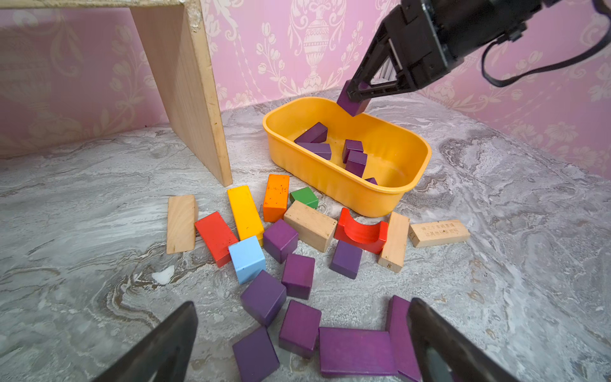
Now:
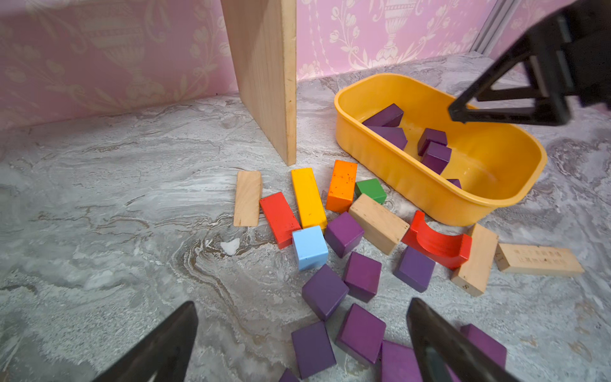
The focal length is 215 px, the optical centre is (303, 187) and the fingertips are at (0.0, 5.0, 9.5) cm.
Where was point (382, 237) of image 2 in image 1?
[315, 236]
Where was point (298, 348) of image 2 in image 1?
[240, 360]
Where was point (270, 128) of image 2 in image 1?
[203, 152]
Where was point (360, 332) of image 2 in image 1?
[298, 325]
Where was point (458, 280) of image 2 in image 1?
[382, 261]
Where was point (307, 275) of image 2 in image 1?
[248, 287]
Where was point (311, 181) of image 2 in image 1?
[248, 197]
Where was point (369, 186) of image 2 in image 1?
[303, 194]
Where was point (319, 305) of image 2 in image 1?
[259, 311]
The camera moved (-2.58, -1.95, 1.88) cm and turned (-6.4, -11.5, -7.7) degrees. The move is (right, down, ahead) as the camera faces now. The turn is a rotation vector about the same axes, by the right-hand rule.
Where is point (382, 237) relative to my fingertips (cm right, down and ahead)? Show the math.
Match in image 1: (315, 236)
Lens distortion: small
Corrected for the turn = (315, 236) rotated by (6.4, 11.5, 7.7) degrees = (353, 216)
Disparity in x = 353 - 382 = -29 px
Pixels from centre = 353 - 303 = 50 px
Depth = (focal length * move right - pixels from centre * move ahead) / disparity = (215 * (-2.58) - 50 * 1.88) / (-29) = (-554.7 - 94) / (-29) = -648.7 / (-29) = 22.4 cm
Right of the camera ≈ 8.3 cm
Down from the camera ≈ 4.9 cm
From the fingertips = (right, down, depth) - fingertips = (8.3, 4.9, 22.4) - (0.0, 5.0, 9.5) = (8.3, -0.1, 12.9) cm
Is that point where the fingertips would close? no
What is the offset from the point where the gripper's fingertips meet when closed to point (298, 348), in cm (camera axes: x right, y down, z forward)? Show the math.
Match in image 1: (240, 360)
Lens distortion: small
Corrected for the turn = (240, 360) rotated by (6.4, 11.5, 7.7) degrees = (269, 311)
Disparity in y = 311 - 348 = -37 px
Pixels from centre = 311 - 187 = 124 px
Depth = (focal length * move down - pixels from centre * move ahead) / disparity = (215 * (-1.95) - 124 * 1.88) / (-37) = (-419.25 - 233.12) / (-37) = -652.37 / (-37) = 17.6 cm
Right of the camera ≈ -0.4 cm
Down from the camera ≈ 12.4 cm
From the fingertips = (right, down, depth) - fingertips = (-0.4, 12.4, 17.6) - (0.0, 5.0, 9.5) = (-0.4, 7.4, 8.1) cm
Is that point where the fingertips would close? no
